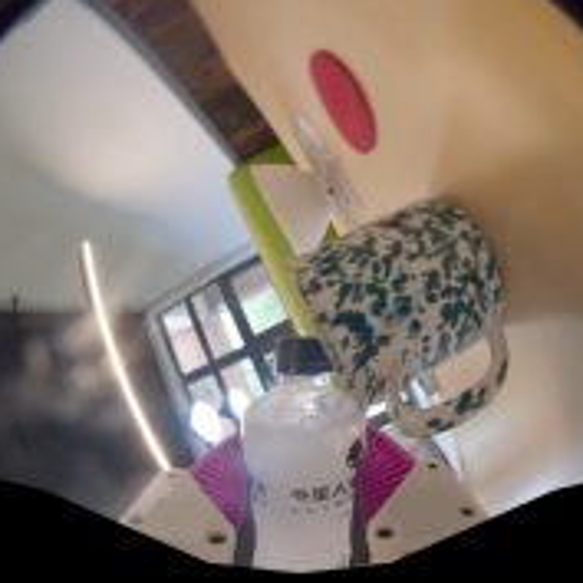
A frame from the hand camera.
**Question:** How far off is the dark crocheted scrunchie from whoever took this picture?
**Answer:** not in this picture

**Question:** which one closer to camera, the spot at 499,413 or the spot at 232,357?
**Answer:** the spot at 499,413

**Question:** distance from the spot at 331,130 to the spot at 265,169?
**Answer:** 20.1 centimeters

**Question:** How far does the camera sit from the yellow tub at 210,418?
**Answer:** no yellow tub in view

